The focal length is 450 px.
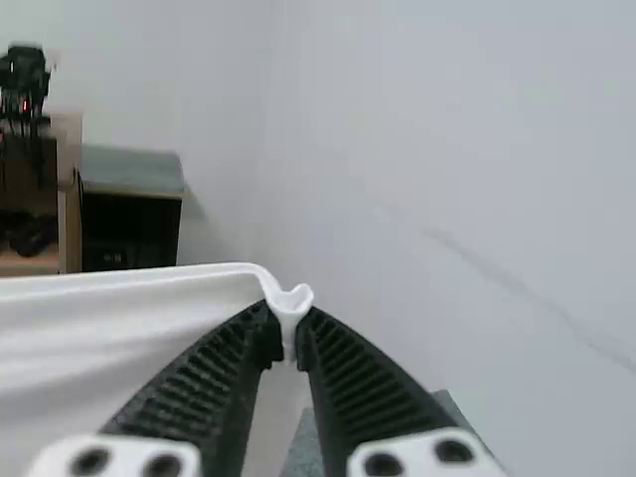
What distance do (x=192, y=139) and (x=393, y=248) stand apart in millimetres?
1084

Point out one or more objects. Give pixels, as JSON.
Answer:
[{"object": "white shirt", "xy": [110, 339]}]

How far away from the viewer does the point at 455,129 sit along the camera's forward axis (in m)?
0.70

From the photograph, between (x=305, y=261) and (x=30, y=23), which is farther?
(x=30, y=23)

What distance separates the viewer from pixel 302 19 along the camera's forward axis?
1208 millimetres

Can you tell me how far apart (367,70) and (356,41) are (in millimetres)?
88

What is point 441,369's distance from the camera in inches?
27.56

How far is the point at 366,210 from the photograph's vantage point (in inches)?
35.89

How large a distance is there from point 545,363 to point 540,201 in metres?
0.20

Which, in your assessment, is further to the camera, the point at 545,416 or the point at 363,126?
the point at 363,126

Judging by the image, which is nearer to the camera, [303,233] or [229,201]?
[303,233]

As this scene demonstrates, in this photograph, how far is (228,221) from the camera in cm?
172.5

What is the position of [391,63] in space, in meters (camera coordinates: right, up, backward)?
(0.148, 0.319, -0.851)

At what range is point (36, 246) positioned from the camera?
113.0 cm

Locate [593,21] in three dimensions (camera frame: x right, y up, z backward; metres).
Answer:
(0.319, 0.240, -0.511)

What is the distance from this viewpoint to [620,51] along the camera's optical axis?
19.10 inches

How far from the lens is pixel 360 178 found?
3.069 feet

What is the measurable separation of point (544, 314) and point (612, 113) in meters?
0.24
